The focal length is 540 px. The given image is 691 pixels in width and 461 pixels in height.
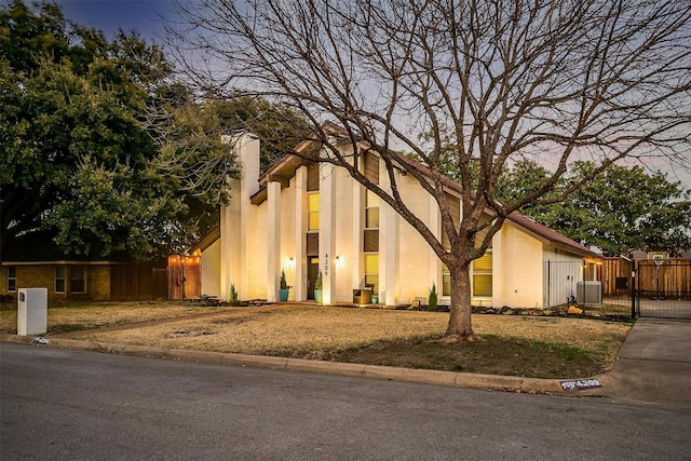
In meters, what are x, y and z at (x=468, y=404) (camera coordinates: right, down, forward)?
(1.59, 2.26, 7.03)

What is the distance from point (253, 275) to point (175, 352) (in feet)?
47.6

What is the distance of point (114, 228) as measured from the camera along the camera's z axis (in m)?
22.1

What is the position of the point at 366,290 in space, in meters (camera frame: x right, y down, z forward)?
(0.86, 2.48, 22.19)

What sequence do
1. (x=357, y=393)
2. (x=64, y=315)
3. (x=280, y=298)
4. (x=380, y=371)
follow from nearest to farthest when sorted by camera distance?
(x=357, y=393) → (x=380, y=371) → (x=64, y=315) → (x=280, y=298)

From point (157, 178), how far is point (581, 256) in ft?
66.9

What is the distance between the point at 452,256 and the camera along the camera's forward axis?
37.1 feet

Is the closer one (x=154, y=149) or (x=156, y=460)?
(x=156, y=460)

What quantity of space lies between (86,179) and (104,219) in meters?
1.59

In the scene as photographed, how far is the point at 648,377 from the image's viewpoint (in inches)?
343

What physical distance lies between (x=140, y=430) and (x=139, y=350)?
635 cm

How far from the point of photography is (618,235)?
3372 centimetres

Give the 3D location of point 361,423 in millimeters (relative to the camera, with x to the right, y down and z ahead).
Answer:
(174, 2146, 6008)

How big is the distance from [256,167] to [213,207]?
4543 millimetres

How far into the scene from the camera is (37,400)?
7082mm

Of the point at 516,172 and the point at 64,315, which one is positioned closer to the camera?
the point at 64,315

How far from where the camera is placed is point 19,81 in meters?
20.8

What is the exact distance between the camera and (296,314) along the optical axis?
18703 millimetres

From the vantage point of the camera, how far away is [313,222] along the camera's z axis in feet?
82.2

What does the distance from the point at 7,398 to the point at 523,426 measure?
6552 mm

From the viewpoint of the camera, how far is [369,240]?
23047 mm

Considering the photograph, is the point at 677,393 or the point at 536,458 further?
the point at 677,393

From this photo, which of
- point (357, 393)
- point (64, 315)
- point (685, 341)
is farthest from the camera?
point (64, 315)
